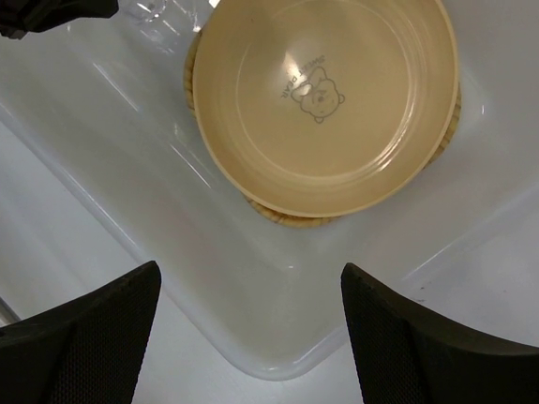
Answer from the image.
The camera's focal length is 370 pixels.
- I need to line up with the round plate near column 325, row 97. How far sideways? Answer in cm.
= right 5.5
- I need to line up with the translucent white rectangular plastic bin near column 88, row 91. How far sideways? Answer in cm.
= left 15.4
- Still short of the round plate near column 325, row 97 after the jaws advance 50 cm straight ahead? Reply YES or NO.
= NO.
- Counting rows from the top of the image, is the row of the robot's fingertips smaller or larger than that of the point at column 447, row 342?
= Smaller.
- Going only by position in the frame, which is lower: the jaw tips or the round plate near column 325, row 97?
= The jaw tips.
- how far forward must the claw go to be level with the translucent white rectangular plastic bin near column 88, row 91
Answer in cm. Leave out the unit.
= 21.9
